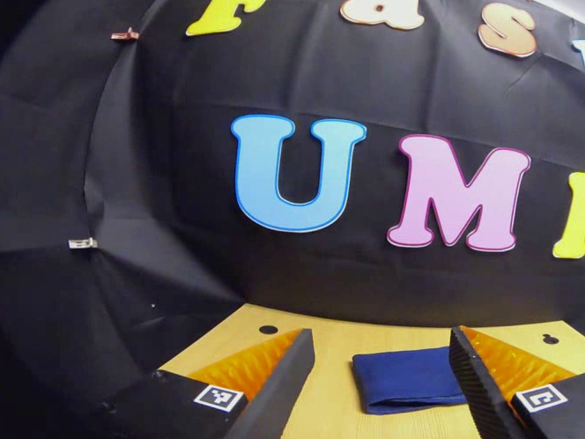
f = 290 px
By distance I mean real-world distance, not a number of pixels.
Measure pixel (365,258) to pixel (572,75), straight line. 96.2 cm
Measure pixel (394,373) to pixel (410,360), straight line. 6.5 cm
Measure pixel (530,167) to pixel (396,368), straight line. 68.8 cm
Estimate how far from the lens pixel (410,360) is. 55.3 cm
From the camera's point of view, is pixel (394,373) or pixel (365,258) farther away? Pixel (365,258)
